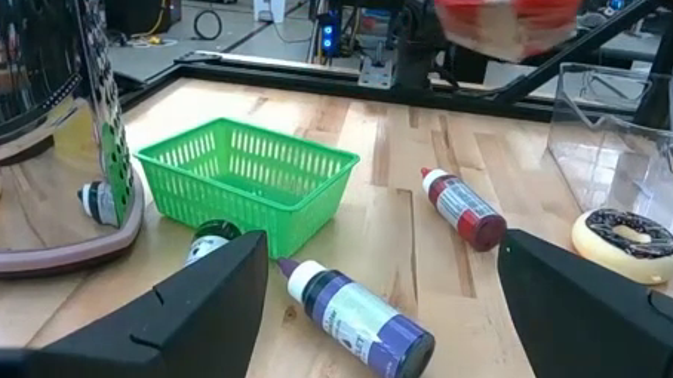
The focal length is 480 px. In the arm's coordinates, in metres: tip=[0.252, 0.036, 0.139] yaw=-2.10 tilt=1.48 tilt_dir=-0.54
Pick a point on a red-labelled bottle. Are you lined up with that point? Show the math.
Red-labelled bottle: at (473, 217)
Going straight down, the gripper lands: below the image
Offset right in the image ≈ 0.105 m
Offset up in the image ≈ 0.243 m
Image right, in the arm's axes = (cos(yaw), sin(yaw)) = (cos(-2.10), sin(-2.10)) = (-0.505, -0.863)
Image up, in the arm's axes = (-sin(yaw), cos(yaw)) = (0.863, -0.505)
Move = offset right × image right + offset up × image up = 0.105 × (-0.505, -0.863) + 0.243 × (0.863, -0.505) = (0.157, -0.213) m
Target = tip + move = (0.252, 0.036) + (0.157, -0.213) = (0.409, -0.177) m
Length of the move = √(0.157² + (-0.213)²) = 0.265 m
Lined up (within 0.02 m)? 0.265 ≥ 0.02, so no
